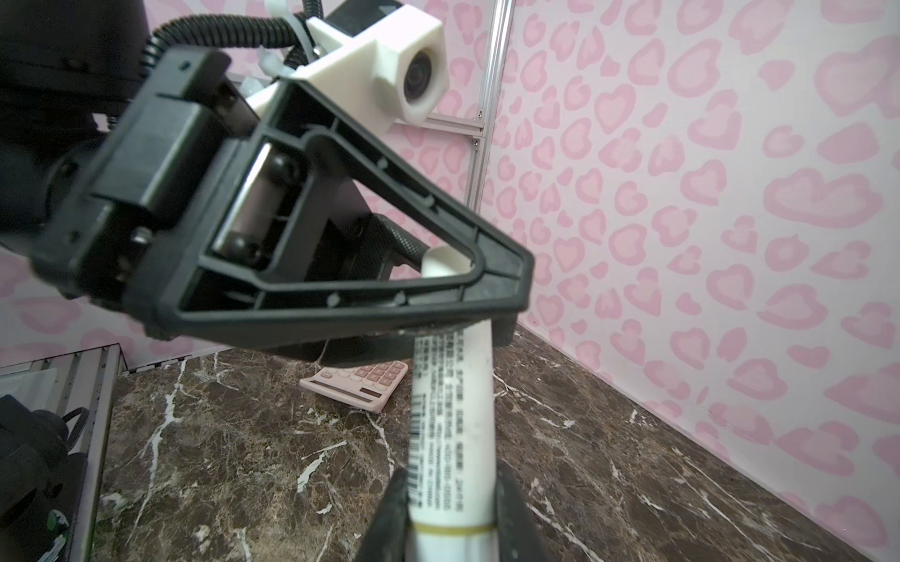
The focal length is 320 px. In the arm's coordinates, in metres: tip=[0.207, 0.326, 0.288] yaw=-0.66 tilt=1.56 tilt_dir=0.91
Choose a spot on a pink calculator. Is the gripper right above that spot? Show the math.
Pink calculator: at (357, 382)
Where the gripper would land: (443, 462)
Error right in the picture ~ -0.100 m
Error up in the picture ~ 0.303 m
Picture right, in the arm's axes = (cos(yaw), sin(yaw)) = (cos(-0.66), sin(-0.66)) = (0.790, -0.613)
Picture up, in the arm's axes = (-sin(yaw), cos(yaw)) = (0.613, 0.790)
Move = error right * picture right + error up * picture up = -0.100 * (0.790, -0.613) + 0.303 * (0.613, 0.790) = (0.107, 0.301) m
Target = tip + move = (0.207, 0.326) + (0.107, 0.301) = (0.314, 0.627) m
Length of the move = sqrt(0.107**2 + 0.301**2) = 0.319 m
Lined up (within 0.02 m)? 0.319 >= 0.02, so no
